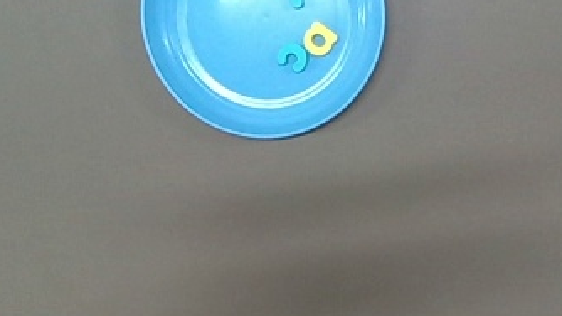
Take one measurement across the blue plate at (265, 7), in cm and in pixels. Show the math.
True size ≈ 19.5 cm
Edge pixels: (143, 14), (384, 14)
Apparent size = 384 − 143 = 241 px
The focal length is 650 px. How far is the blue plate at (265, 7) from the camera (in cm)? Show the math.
Distance from the camera = focal length × true size ÷ apparent size = 650 × 19.5 ÷ 241 = 52.6 cm
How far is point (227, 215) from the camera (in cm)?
57.9
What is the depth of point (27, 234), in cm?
58.5
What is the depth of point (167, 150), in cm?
56.9
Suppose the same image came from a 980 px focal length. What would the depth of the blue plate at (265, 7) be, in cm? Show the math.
Distance from the camera = focal length × true size ÷ apparent size = 980 × 19.5 ÷ 241 = 79.3 cm
